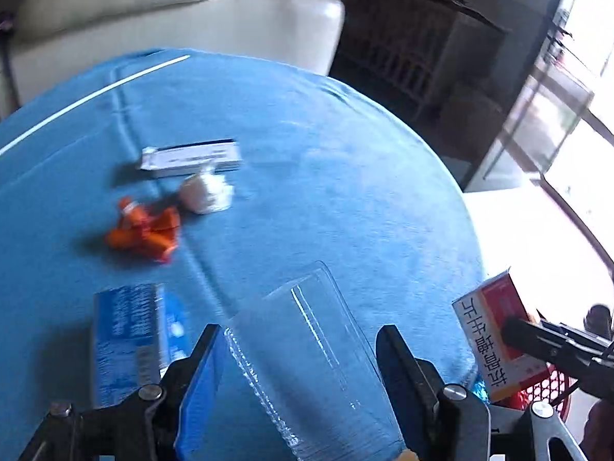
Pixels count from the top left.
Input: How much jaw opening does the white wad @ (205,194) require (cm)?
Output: 4.7 centimeters
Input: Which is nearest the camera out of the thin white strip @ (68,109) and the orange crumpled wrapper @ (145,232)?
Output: the orange crumpled wrapper
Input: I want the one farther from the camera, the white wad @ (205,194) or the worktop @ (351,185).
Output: the worktop
